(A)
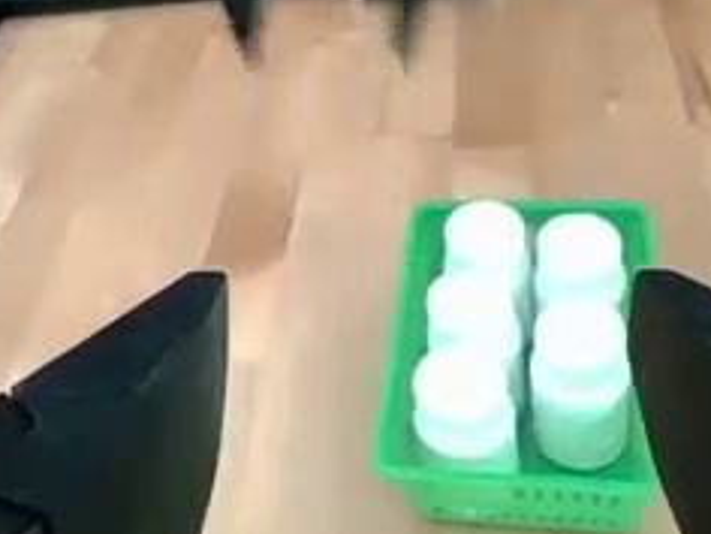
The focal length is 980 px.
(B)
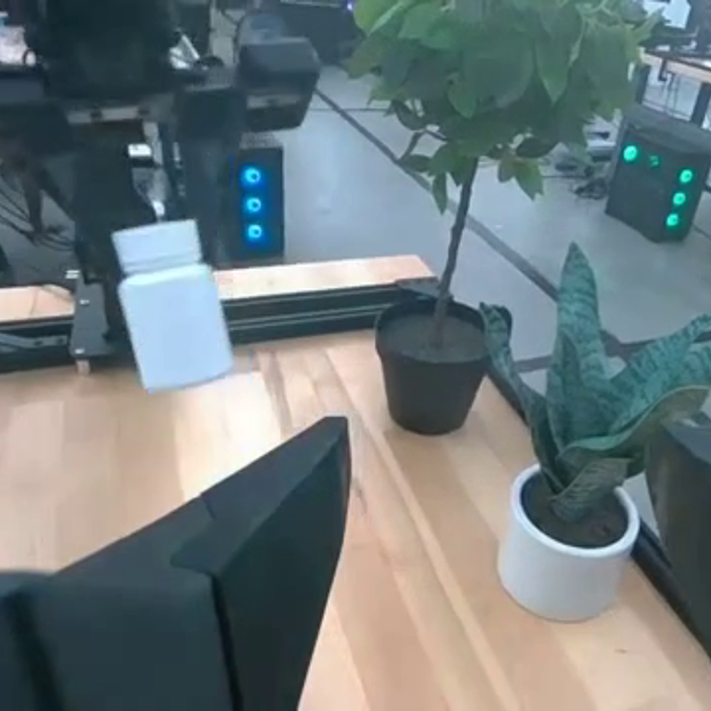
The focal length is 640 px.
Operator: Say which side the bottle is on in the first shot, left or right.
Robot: right
